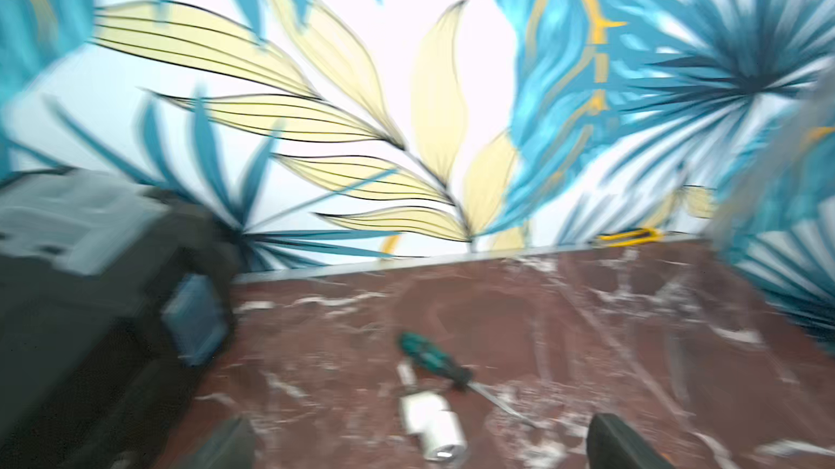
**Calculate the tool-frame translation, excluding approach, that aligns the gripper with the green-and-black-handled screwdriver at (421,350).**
0.1 inches right, then 9.1 inches down

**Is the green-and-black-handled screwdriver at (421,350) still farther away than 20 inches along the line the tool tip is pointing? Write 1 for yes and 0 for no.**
0

